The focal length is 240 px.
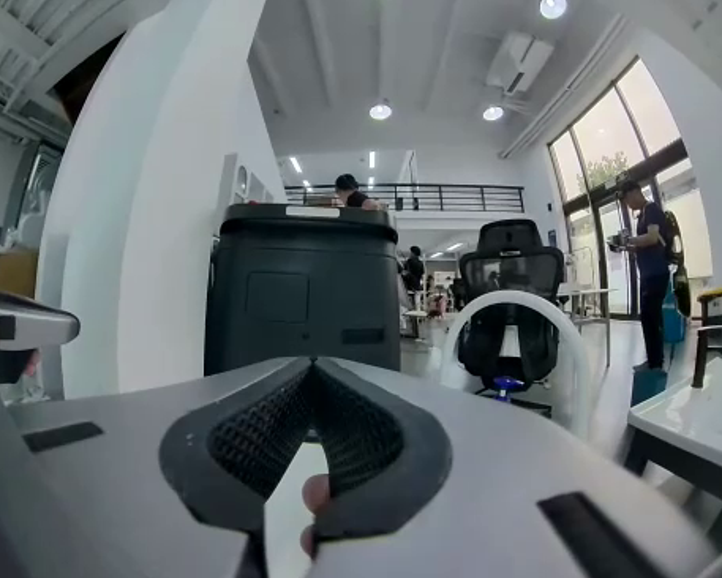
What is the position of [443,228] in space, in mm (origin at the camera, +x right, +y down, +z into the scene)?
(2044, -1430, 5720)

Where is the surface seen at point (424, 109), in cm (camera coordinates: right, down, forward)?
(174.7, -427.7, 488.7)

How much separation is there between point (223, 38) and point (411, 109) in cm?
608.9

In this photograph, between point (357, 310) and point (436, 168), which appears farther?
point (436, 168)

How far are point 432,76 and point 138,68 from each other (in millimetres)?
5915

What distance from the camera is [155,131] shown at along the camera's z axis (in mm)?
259

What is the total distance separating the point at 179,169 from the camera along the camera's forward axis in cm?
34.3

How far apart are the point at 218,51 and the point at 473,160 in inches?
259.72

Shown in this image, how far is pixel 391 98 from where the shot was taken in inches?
181.84

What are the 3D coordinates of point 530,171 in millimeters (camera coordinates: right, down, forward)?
(4357, -2691, 5079)

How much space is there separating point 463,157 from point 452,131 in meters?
0.699

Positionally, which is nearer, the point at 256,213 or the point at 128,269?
the point at 128,269

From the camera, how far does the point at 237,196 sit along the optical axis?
5.718 ft

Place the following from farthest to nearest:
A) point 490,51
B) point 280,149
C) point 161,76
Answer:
point 280,149 → point 490,51 → point 161,76

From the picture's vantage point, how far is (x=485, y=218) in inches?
219.80

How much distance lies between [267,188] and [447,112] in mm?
5080

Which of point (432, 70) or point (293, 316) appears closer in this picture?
point (293, 316)

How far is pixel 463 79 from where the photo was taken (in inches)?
153.87

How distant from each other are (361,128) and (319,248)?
19.845ft

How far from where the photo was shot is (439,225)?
573.2 centimetres

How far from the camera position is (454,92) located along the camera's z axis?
4279 millimetres

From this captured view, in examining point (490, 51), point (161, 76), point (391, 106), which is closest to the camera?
point (161, 76)

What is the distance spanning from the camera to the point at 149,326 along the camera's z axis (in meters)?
0.321
